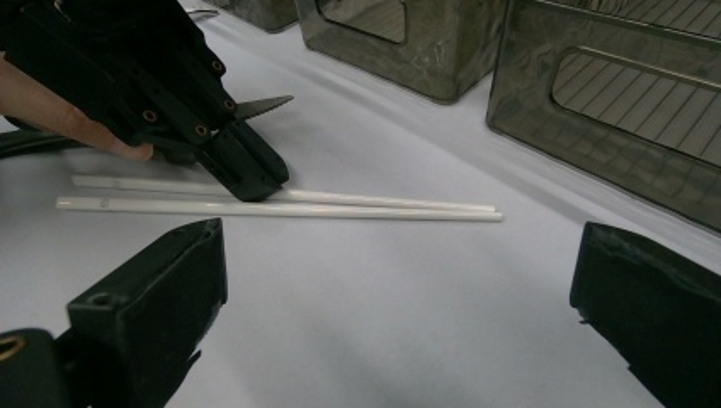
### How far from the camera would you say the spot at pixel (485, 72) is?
25 centimeters.

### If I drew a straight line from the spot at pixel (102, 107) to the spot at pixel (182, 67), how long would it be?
4 centimeters or so.

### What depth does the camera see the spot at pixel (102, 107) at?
15 centimeters, roughly.

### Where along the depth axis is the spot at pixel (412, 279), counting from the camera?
16 centimeters from the camera.

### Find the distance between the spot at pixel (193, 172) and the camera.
Its depth is about 23 centimeters.

